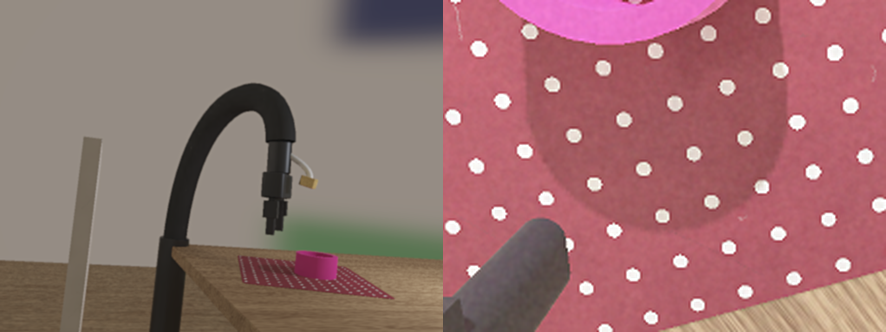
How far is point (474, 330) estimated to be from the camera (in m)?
0.10

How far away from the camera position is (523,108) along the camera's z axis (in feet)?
0.74

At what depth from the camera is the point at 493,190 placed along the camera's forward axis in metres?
0.24

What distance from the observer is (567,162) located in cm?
22.9

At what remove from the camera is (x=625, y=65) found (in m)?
0.21

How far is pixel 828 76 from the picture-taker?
0.622ft

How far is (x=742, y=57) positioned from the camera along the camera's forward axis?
0.640 ft

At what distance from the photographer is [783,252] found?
22.1 centimetres

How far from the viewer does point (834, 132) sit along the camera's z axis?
0.20 meters
